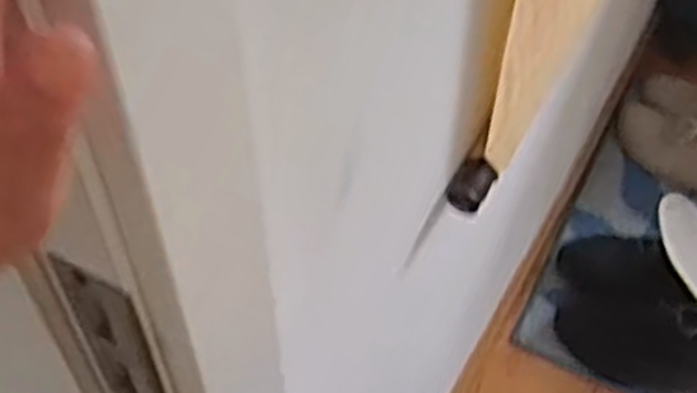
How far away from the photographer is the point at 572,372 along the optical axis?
1501 mm

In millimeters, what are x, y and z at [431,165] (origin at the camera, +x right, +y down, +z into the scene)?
(61, -23, 727)

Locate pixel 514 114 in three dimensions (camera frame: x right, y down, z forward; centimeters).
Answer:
(13.9, -6.9, 82.7)

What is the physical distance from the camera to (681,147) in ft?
5.494

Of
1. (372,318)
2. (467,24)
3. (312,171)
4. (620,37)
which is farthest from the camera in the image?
(620,37)

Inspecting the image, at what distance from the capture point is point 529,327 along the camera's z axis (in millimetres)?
1534

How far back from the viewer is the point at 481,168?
802mm

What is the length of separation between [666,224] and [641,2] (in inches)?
13.23

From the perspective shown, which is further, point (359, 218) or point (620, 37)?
point (620, 37)

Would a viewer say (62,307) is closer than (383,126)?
Yes

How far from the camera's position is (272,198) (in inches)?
17.11

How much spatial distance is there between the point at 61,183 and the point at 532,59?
0.620 m

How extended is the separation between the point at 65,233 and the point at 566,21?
58.9 cm

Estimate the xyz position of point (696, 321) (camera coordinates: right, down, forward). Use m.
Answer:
(0.499, 0.179, 1.422)

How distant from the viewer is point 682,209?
148.3cm

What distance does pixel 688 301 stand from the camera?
143.4cm

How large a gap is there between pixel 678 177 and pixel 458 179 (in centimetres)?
100.3

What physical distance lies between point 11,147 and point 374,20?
0.940 ft

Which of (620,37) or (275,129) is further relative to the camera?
(620,37)

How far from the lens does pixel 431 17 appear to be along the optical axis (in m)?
0.583

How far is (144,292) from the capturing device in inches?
14.66

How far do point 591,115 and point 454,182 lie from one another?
775mm

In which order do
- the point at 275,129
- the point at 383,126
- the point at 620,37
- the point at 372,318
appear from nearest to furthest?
the point at 275,129, the point at 383,126, the point at 372,318, the point at 620,37
